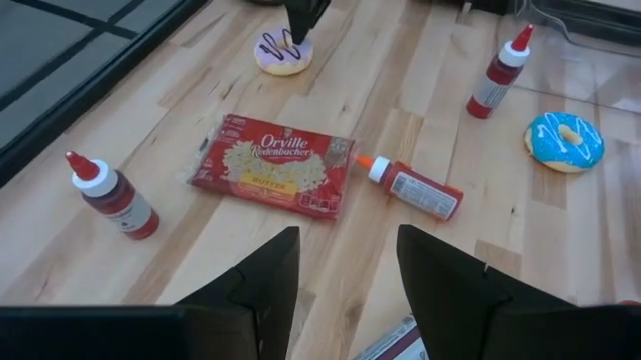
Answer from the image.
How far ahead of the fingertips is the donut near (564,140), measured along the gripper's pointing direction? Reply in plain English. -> Along the gripper's pointing direction, the donut near (564,140) lies ahead of the fingertips by 276 mm.
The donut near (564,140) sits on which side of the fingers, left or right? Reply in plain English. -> From the hand's current position, the donut near (564,140) is to the right.
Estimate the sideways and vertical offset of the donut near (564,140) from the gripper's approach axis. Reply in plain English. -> In the gripper's own frame, pointing the fingers straight at the donut near (564,140) calls for a shift of 273 mm to the right and 26 mm down.
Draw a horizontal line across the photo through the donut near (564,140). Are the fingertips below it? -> Yes.
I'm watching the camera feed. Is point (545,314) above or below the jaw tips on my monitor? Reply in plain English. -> In the image, point (545,314) is below the jaw tips.
